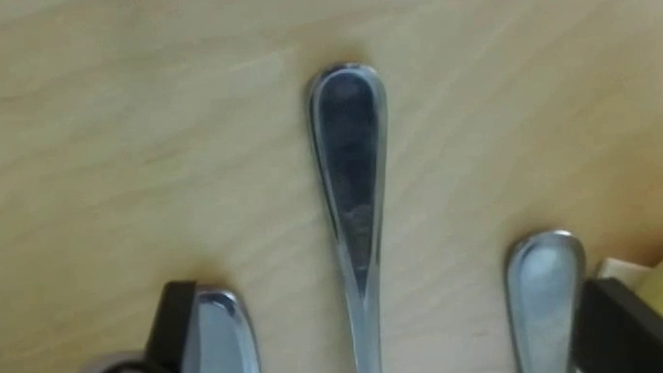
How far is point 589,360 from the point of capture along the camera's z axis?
16.0cm

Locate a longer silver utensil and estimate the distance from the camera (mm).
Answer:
[228, 346], 219 mm

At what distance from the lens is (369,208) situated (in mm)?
216

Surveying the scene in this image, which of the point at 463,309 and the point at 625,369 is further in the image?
the point at 463,309

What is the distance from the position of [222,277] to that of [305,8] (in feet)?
0.279

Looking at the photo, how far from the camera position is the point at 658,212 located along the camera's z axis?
230 mm

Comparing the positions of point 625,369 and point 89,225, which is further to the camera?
point 89,225

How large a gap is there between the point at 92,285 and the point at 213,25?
3.47 inches

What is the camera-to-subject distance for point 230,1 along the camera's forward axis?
201 millimetres

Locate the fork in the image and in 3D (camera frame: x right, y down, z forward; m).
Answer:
(547,318), at (0.068, 0.042, 0.232)

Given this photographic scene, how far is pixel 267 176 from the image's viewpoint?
213 mm

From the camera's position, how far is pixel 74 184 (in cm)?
20.6

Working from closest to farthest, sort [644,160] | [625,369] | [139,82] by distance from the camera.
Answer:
[625,369] < [139,82] < [644,160]

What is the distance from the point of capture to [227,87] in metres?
0.206

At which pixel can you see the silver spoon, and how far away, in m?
[360, 261], 0.220 m

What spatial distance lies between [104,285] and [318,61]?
96 millimetres

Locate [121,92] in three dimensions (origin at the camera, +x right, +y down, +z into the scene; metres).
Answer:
(-0.061, -0.027, 0.202)

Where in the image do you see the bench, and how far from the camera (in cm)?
[25, 108], 20.0 cm

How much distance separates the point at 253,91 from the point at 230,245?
48mm

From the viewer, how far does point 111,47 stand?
19.9 centimetres

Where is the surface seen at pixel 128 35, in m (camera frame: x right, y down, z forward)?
(-0.058, -0.043, 0.199)
